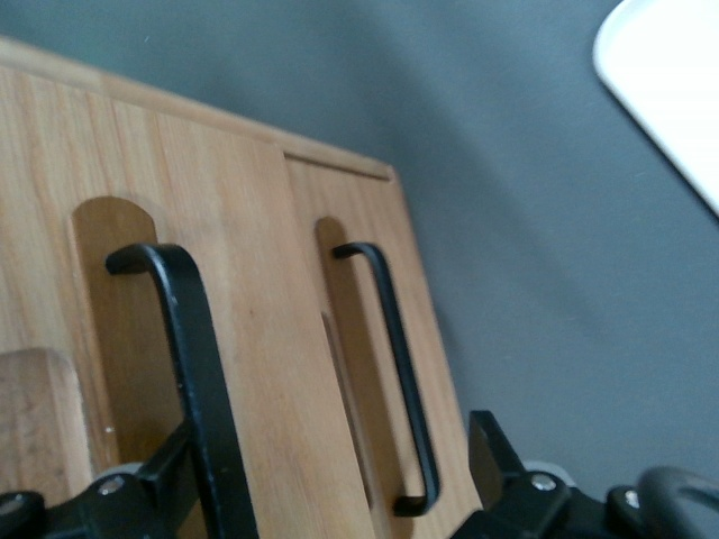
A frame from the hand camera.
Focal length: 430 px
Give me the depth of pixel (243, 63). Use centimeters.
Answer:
48.2 cm
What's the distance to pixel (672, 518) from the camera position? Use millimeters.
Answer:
83 mm
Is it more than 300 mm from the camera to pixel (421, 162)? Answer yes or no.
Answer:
yes
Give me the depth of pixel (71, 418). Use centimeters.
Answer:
13.5 cm
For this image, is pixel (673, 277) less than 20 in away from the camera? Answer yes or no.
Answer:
yes
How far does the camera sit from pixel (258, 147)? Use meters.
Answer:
0.237 m
